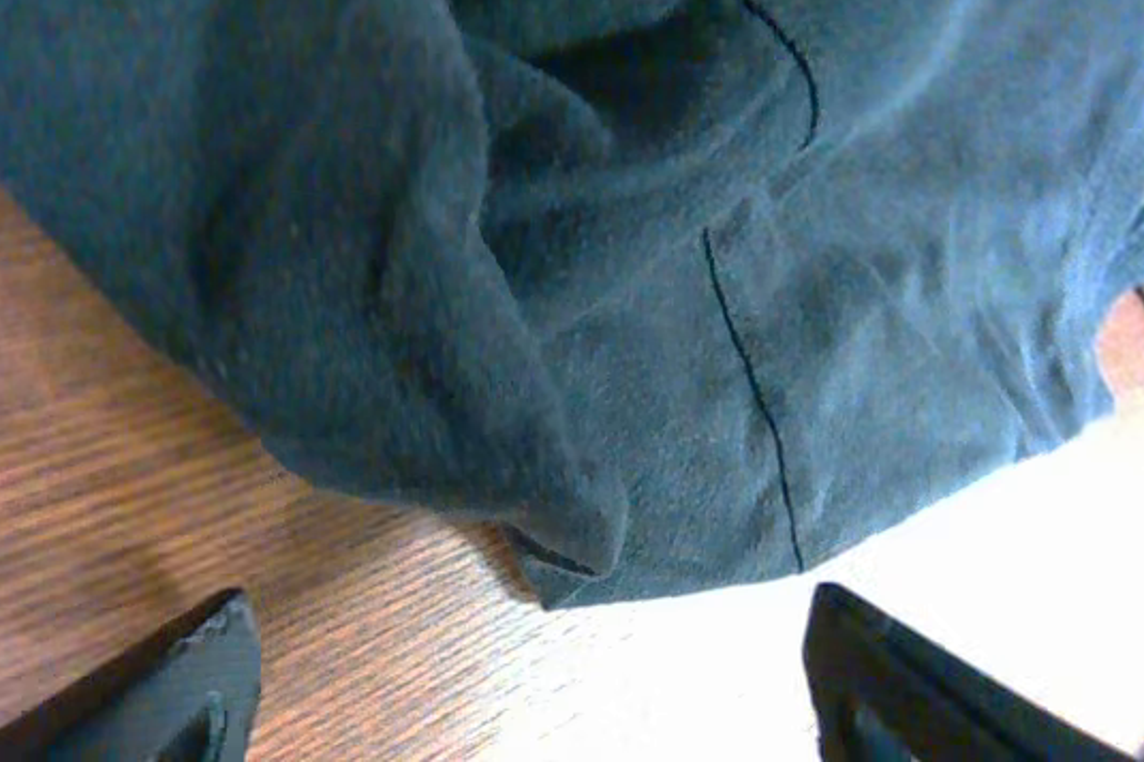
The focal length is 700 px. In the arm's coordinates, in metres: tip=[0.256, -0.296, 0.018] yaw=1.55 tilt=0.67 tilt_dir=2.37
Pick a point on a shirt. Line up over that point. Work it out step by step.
Shirt: at (589, 553)
Where the gripper would land: (446, 570)
Error right in the image ≈ 0.012 m
Error up in the image ≈ 0.007 m
Image right, in the arm's axes = (cos(yaw), sin(yaw)) = (cos(1.55), sin(1.55)) = (0.021, 1.000)
Image up, in the arm's axes = (-sin(yaw), cos(yaw)) = (-1.000, 0.021)
Move = error right * image right + error up * image up = 0.012 * (0.021, 1.000) + 0.007 * (-1.000, 0.021) = (-0.007, 0.012) m
Goal = tip + move = (0.256, -0.296) + (-0.007, 0.012) = (0.249, -0.284) m
Length of the move = sqrt((-0.007)^2 + 0.012^2) = 0.014 m
Already lined up (within 0.02 m)? 0.014 < 0.02, so yes
